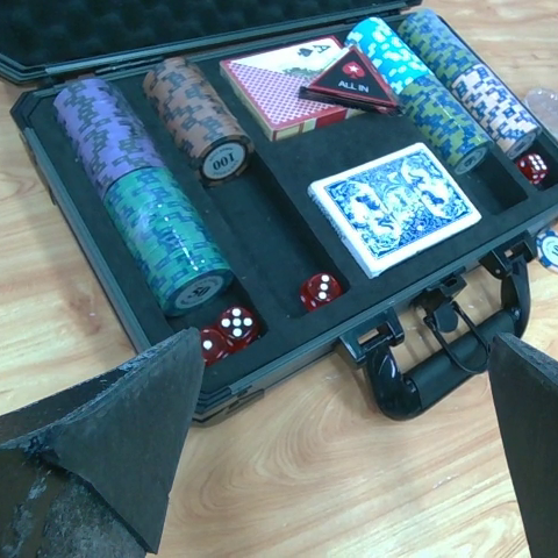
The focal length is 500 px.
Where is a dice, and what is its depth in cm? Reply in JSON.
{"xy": [321, 290], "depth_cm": 27.3}
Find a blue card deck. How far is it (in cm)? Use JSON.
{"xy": [396, 206], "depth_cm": 29.9}
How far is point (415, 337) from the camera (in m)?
0.318
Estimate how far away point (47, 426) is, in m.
0.078
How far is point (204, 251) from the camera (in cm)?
24.4
